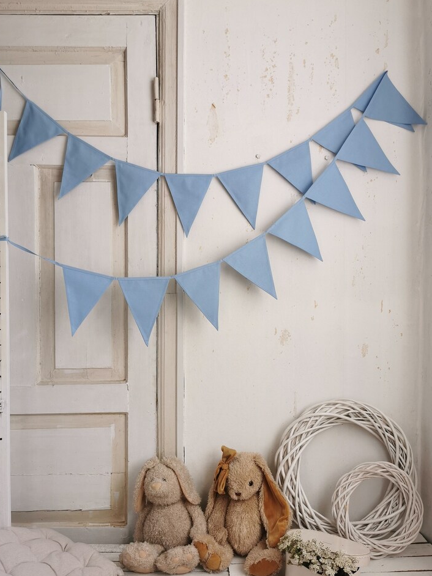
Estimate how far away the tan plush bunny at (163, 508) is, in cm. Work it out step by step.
Endpoints: (175, 457), (150, 573)
Real span ≈ 39.1 cm
Apparent span = sqrt((175 - 150)^2 + (573 - 457)^2) = 119 px
Focal length ≈ 490 px
Distance from the camera = focal length * real span / apparent span = 490 * 39.1 / 119 = 161.0 cm
